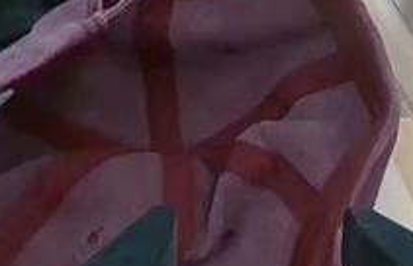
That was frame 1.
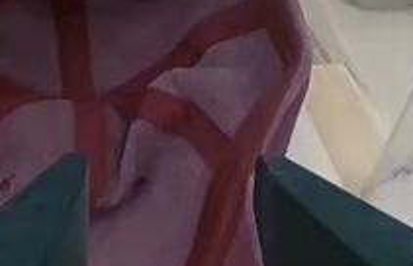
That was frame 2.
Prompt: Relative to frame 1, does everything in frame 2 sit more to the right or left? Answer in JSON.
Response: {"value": "left"}

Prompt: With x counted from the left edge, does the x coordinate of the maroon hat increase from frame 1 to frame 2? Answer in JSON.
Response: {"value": "no"}

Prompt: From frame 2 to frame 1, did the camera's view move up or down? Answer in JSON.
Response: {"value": "up"}

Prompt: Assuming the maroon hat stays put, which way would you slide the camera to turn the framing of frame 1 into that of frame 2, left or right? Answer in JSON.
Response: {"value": "right"}

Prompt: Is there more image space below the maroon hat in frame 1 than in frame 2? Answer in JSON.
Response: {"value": "no"}

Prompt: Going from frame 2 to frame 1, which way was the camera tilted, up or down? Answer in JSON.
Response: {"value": "up"}

